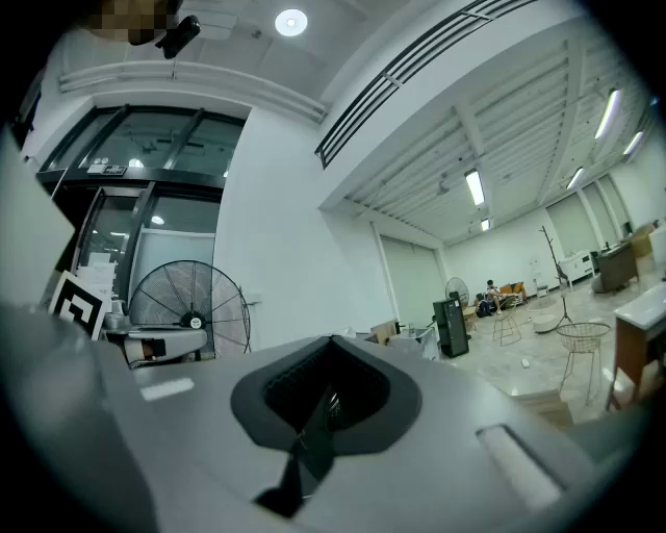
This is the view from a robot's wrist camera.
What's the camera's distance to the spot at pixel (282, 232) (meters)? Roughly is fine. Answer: 1.6m
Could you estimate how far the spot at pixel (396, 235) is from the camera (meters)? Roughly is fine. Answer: 3.3m
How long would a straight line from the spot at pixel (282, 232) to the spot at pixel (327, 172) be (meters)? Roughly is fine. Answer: 1.0m
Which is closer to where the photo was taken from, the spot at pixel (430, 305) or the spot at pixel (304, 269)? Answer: The spot at pixel (304, 269)
